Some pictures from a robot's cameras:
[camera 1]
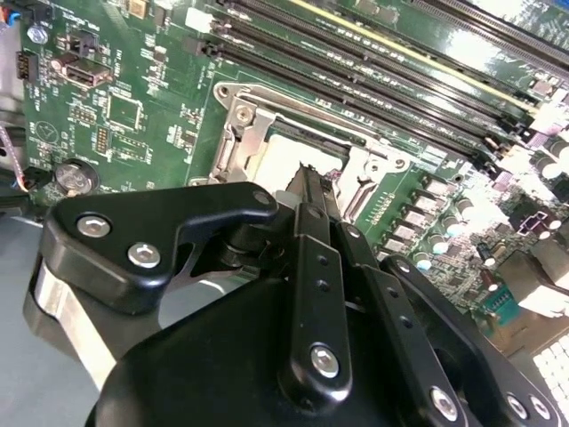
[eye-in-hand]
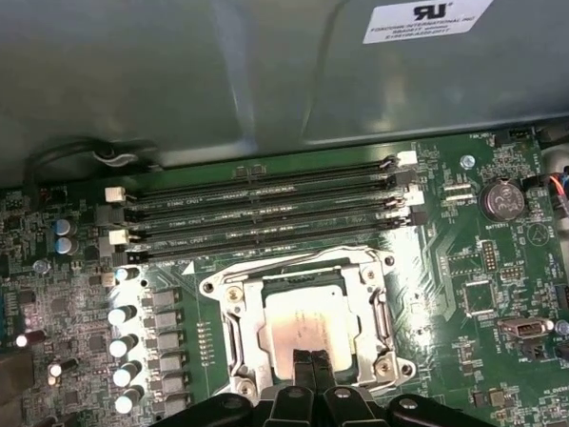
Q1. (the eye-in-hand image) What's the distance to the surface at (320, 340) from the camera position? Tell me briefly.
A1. It's 7.2 in away.

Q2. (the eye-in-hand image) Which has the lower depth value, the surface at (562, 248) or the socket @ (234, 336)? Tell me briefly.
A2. The socket @ (234, 336), I think.

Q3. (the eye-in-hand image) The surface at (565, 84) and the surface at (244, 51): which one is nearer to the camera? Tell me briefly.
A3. The surface at (244, 51) is closer to the camera.

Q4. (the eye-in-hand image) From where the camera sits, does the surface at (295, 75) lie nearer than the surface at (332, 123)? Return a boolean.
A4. true

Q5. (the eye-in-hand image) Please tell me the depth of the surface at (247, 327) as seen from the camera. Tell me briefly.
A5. I'd say 7.2 in.

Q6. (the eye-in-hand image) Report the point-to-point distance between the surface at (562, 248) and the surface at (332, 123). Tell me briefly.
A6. They're about 6.2 in apart.

